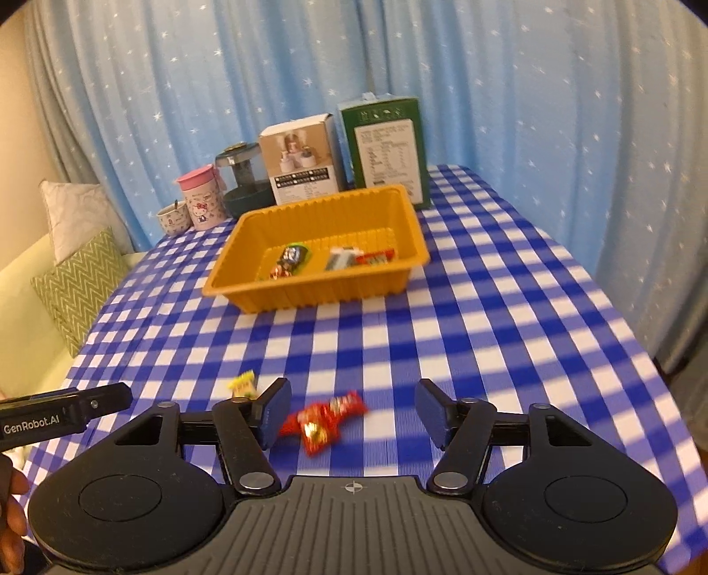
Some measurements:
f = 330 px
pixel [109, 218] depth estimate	113 cm.
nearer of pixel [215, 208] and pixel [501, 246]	Pixel [501, 246].
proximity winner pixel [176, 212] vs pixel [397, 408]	Pixel [397, 408].
